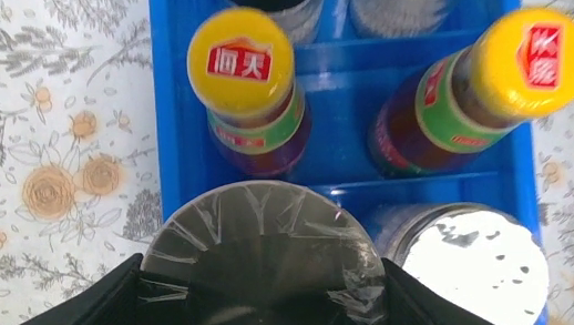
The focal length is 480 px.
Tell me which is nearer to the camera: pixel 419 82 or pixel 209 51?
pixel 209 51

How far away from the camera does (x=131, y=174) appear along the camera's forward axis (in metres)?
0.340

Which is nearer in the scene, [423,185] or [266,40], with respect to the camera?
[266,40]

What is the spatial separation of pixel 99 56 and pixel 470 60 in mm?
276

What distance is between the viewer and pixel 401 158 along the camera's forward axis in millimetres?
255

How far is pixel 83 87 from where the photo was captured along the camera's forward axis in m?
0.347

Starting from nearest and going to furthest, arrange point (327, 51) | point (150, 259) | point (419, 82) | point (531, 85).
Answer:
point (150, 259)
point (531, 85)
point (419, 82)
point (327, 51)

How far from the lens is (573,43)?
0.145m

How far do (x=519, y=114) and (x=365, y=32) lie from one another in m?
0.189

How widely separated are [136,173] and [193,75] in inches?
8.34

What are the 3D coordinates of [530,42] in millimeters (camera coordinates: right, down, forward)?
(71, -35, 145)

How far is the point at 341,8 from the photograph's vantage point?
1.140 feet

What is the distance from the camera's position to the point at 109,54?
0.349 metres

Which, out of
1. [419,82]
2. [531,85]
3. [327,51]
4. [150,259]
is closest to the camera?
[150,259]

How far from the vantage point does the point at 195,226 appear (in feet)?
0.400

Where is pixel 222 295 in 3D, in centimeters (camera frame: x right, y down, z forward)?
(-1.7, 3.5, 12.1)

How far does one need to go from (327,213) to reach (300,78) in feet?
0.746

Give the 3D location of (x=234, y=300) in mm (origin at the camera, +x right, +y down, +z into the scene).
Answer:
(-14, 36, 121)

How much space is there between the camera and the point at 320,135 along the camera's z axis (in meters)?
0.335

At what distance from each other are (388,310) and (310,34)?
0.767ft

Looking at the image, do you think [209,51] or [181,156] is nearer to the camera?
[209,51]

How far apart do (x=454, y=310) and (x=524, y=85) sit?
7.9 centimetres

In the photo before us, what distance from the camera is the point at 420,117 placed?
0.681 ft
